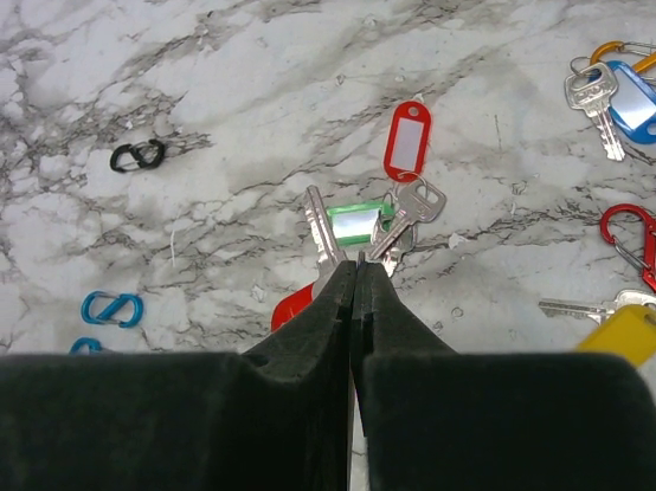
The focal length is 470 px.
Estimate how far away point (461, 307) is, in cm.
23.5
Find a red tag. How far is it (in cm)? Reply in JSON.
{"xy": [404, 156], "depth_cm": 26.4}
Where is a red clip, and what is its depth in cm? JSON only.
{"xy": [645, 266], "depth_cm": 20.5}
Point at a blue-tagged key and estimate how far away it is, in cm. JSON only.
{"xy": [641, 112], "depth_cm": 22.5}
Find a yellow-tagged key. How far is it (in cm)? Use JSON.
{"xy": [628, 335], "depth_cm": 20.3}
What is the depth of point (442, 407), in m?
0.031
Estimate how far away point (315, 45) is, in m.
0.319
